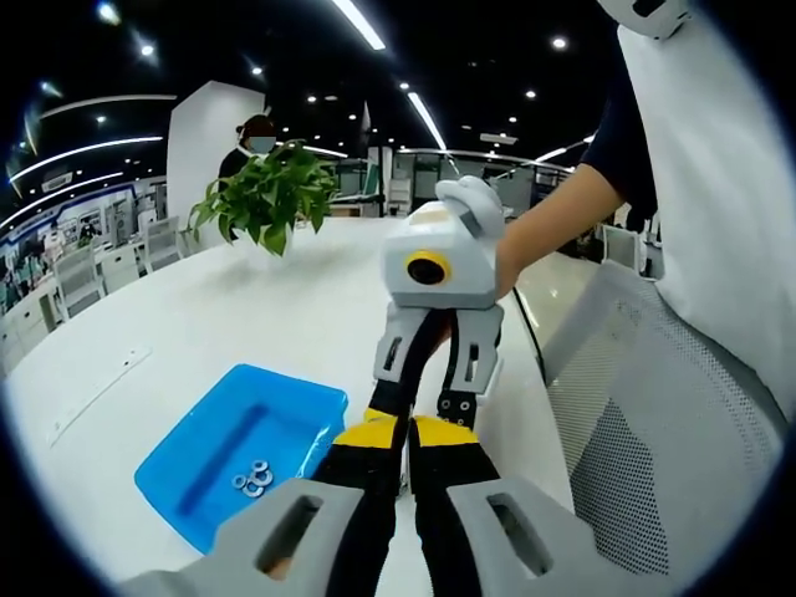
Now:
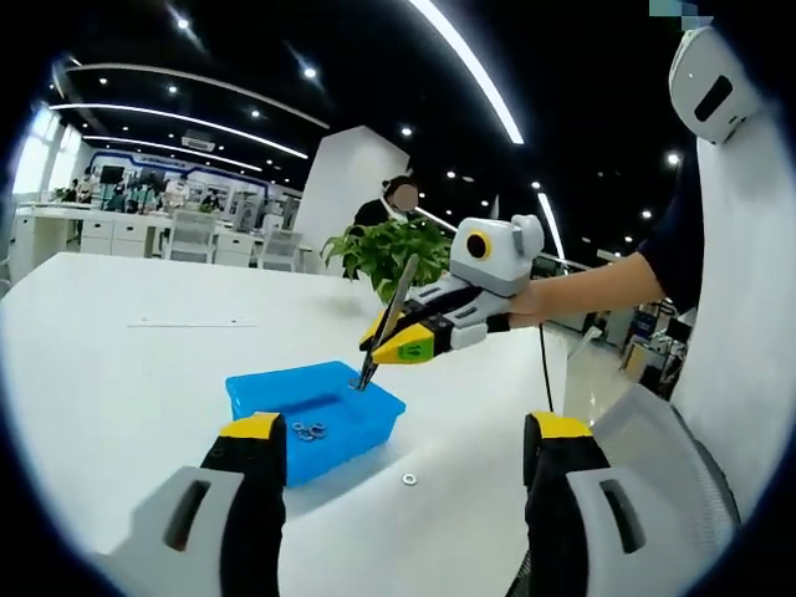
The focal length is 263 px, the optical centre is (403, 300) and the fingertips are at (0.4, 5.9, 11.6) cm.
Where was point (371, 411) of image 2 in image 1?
[309, 414]
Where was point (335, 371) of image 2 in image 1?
[245, 377]
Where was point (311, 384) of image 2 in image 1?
[227, 411]
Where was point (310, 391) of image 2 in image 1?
[229, 420]
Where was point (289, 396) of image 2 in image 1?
[207, 445]
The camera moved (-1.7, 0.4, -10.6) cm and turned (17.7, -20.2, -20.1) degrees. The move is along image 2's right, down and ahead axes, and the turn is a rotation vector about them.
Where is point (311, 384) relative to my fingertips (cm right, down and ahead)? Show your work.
Same point in image 1: (227, 411)
Lens distortion: large, but it mostly cancels out here
Without the rotation = (227, 411) rotated by (-17.7, 20.2, 20.1) degrees = (285, 435)
Disparity in y = 435 - 384 = 51 px
Pixels from centre = 435 - 300 = 135 px
Depth = (focal length · move down - pixels from centre · move ahead) / disparity = (263 · 0.4 - 135 · (-10.6)) / 51 = (105.2 - (-1431)) / 51 = 1536.2 / 51 = 30.1 cm
Right of the camera ≈ -11.4 cm
Down from the camera ≈ 10.6 cm
Offset = (right, down, depth) - fingertips = (-11.4, 10.6, 30.1) - (0.4, 5.9, 11.6) = (-11.8, 4.7, 18.5) cm
If I closed now, would that point be between the fingertips? no
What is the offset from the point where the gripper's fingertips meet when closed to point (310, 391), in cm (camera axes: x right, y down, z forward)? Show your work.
Same point in image 1: (229, 420)
Lens distortion: large, but it mostly cancels out here
Without the rotation = (229, 420) rotated by (-17.7, 20.2, 20.1) degrees = (283, 445)
Disparity in y = 445 - 391 = 54 px
Pixels from centre = 445 - 300 = 145 px
Depth = (focal length · move down - pixels from centre · move ahead) / disparity = (263 · 0.4 - 145 · (-10.6)) / 54 = (105.2 - (-1537)) / 54 = 1642.2 / 54 = 30.4 cm
Right of the camera ≈ -11.8 cm
Down from the camera ≈ 11.5 cm
Offset = (right, down, depth) - fingertips = (-11.8, 11.5, 30.4) - (0.4, 5.9, 11.6) = (-12.2, 5.6, 18.8) cm
If I closed now, would that point be between the fingertips? no
